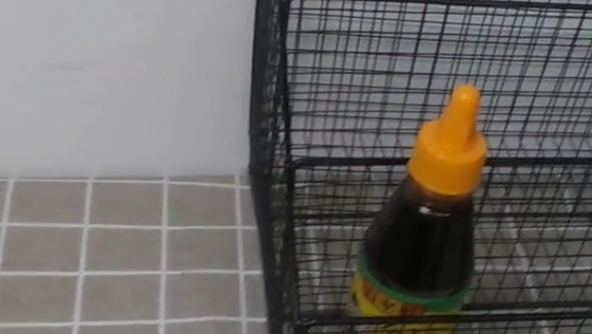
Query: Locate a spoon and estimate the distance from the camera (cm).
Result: spoon not visible
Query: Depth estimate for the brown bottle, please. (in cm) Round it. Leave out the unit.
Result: 43
